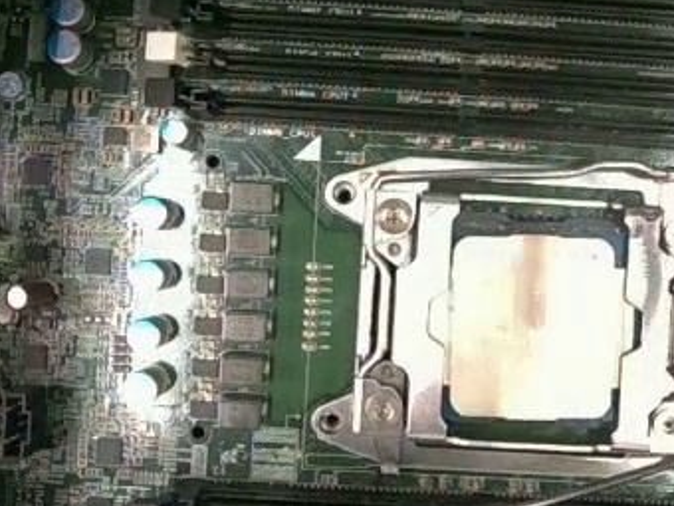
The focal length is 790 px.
the cpu located at column 536, row 332 distance to camera:
0.18 meters
point column 260, row 479 camera depth:
0.20 meters
point column 403, row 310 z-depth:
0.19 meters
3D dist point column 240, row 374 to the cpu located at column 536, row 332:
0.07 meters
camera range to point column 240, row 374:
0.19 meters
